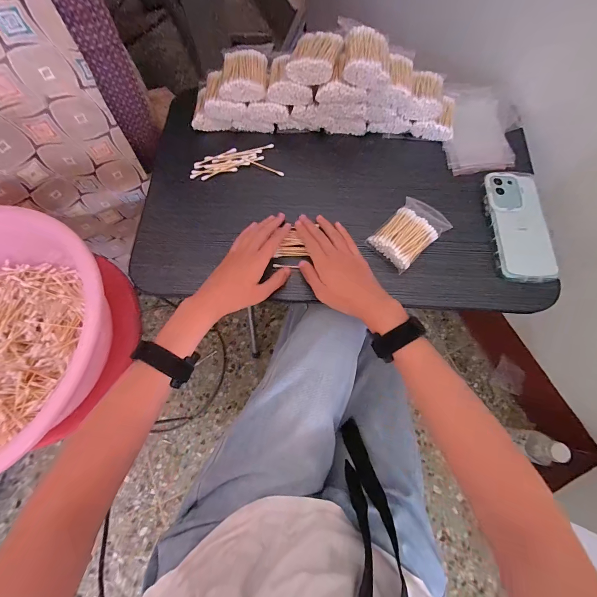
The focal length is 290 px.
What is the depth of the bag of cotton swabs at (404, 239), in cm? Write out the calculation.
Edge pixels: (432, 207), (385, 257)
True size across the view ≈ 9.6 cm
Apparent size = √((432 - 385)² + (257 - 207)²) = 69 px
Distance = focal length · true size / apparent size = 290 · 9.6 / 69 = 40.3 cm
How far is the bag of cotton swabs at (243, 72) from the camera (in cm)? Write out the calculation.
Edge pixels: (243, 49), (243, 102)
True size across the view ≈ 7.8 cm
Apparent size = 102 - 49 = 53 px
Distance = focal length · true size / apparent size = 290 · 7.8 / 53 = 42.7 cm
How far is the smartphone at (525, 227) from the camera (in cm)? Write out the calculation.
Edge pixels: (508, 172), (532, 282)
True size across the view ≈ 15.7 cm
Apparent size = √((532 - 508)² + (282 - 172)²) = 113 px
Distance = focal length · true size / apparent size = 290 · 15.7 / 113 = 40.3 cm
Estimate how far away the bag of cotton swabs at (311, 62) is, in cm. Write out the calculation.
Edge pixels: (324, 31), (304, 85)
True size across the view ≈ 7.9 cm
Apparent size = √((324 - 304)² + (85 - 31)²) = 58 px
Distance = focal length · true size / apparent size = 290 · 7.9 / 58 = 39.5 cm
